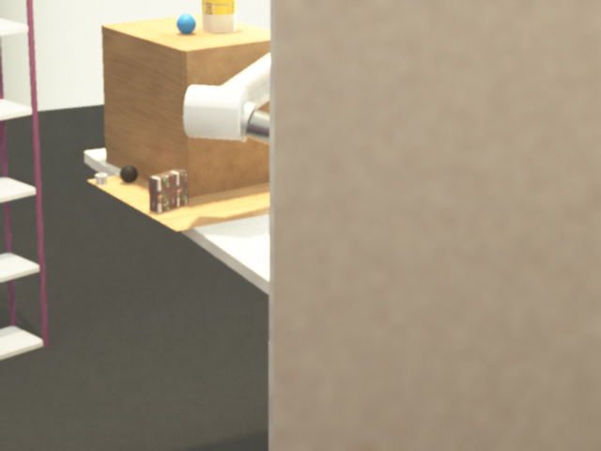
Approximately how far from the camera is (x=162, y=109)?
3176mm

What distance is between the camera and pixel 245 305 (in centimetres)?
505.5

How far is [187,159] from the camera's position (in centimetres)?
313.7

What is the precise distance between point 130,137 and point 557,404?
1106 millimetres

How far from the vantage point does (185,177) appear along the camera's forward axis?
310.0cm

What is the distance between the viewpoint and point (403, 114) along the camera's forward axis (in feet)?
8.750

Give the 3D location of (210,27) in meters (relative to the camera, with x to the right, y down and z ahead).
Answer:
(-0.198, -0.437, 3.257)

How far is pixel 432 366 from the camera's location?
286.2 centimetres

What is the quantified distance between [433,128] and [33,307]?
8.608 ft

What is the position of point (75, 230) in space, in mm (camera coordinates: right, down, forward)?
(-888, 20, 5818)

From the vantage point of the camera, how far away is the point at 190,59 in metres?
3.076

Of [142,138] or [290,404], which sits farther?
[142,138]

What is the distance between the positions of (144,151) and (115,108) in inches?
5.59

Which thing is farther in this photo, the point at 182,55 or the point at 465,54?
the point at 182,55

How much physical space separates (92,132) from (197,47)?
428.0cm

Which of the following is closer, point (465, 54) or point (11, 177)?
point (465, 54)

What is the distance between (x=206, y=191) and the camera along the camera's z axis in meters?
3.187
